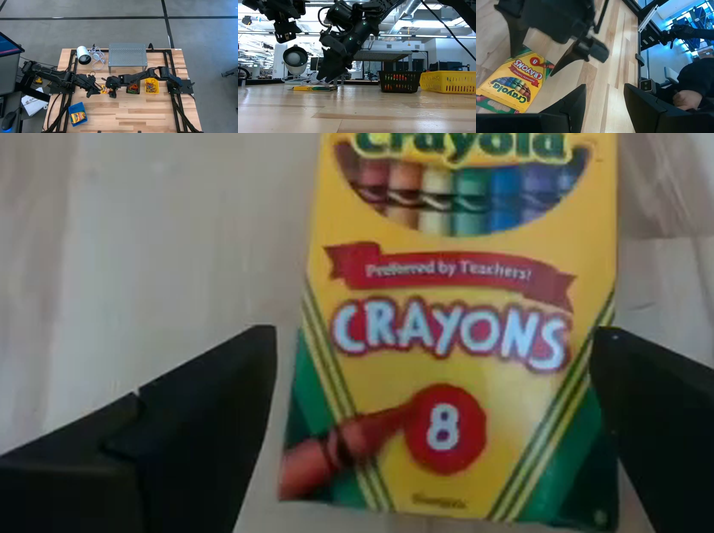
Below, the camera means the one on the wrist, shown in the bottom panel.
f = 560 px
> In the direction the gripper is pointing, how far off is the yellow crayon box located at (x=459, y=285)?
Approx. 16 mm
